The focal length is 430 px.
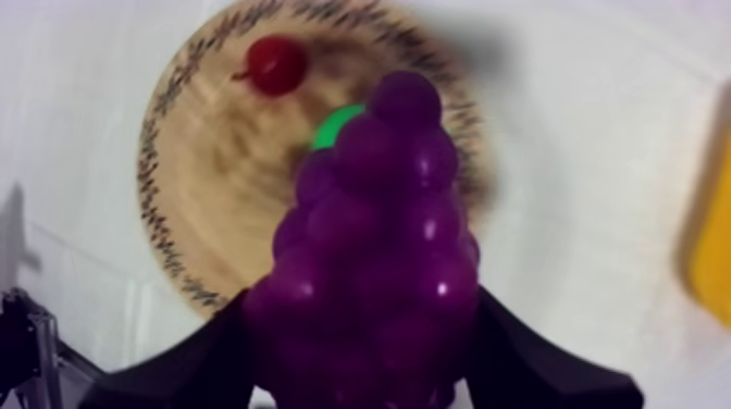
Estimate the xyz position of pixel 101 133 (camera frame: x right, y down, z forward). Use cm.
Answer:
(-28.2, -7.5, 36.3)

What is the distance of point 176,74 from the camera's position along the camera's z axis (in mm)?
333

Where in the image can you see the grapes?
[375,261]

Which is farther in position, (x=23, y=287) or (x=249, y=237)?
(x=23, y=287)

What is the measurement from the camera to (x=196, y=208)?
0.35 metres

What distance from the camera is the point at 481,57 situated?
0.985ft

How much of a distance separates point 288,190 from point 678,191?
0.33 m

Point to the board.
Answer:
[207, 185]

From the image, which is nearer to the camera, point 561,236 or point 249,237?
point 561,236

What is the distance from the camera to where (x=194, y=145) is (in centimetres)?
34.5

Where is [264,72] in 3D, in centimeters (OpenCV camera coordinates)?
(-8.2, -9.8, 29.3)

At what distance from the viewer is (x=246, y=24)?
31.8 cm

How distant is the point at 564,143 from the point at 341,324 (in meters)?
0.27

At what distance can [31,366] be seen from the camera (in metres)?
0.38

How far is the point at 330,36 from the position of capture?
0.31m

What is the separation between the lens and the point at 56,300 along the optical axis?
1.323 feet

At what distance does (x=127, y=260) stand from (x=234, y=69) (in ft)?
0.73

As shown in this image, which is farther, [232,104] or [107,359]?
[107,359]

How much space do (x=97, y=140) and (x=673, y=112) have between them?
542mm
